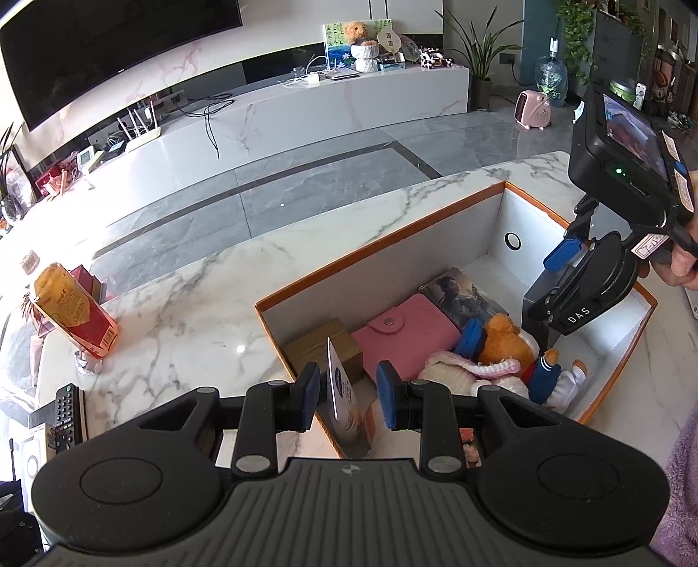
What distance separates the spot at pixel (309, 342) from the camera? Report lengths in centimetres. 27.9 cm.
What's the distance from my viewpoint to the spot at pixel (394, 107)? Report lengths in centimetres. 153.4 cm.
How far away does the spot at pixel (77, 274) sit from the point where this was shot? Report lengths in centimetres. 62.3 cm.
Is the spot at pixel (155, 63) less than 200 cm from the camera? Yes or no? Yes.
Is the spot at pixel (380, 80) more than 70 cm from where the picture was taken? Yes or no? Yes.
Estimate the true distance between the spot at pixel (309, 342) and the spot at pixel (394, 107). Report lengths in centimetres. 164.7 cm.
